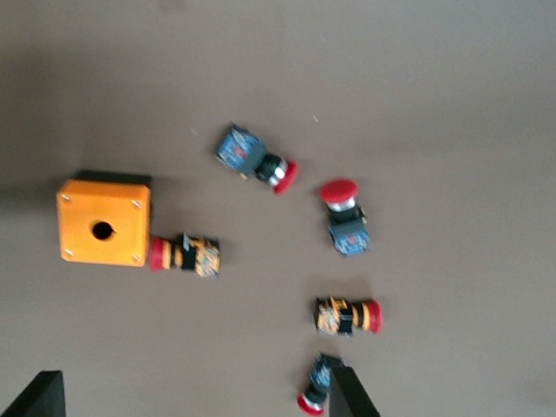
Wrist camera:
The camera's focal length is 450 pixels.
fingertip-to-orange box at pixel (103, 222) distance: 28.8 cm
